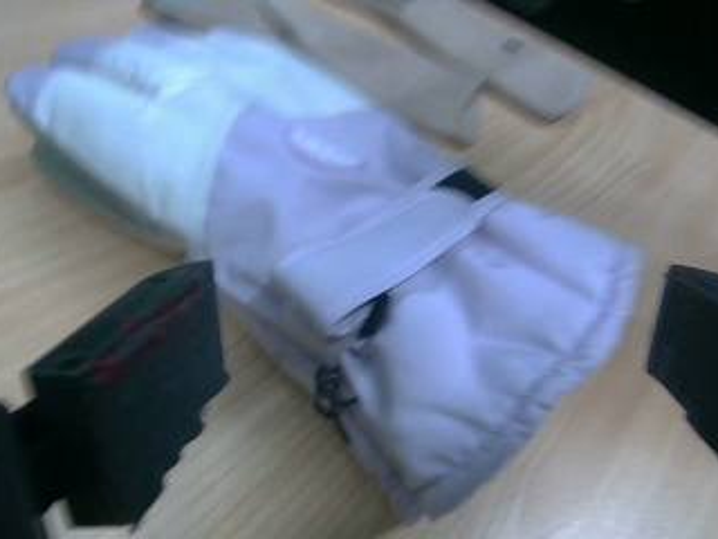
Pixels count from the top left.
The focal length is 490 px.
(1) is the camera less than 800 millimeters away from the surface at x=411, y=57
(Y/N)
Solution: Y
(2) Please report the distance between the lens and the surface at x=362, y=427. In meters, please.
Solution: 0.145 meters.
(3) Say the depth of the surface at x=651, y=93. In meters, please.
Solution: Looks like 0.392 meters.
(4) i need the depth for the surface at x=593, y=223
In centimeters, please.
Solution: Roughly 27.5 centimeters from the viewpoint.
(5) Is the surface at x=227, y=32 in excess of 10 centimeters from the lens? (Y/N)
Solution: Y
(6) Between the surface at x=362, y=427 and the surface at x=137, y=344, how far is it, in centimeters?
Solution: Just about 9.0 centimeters.
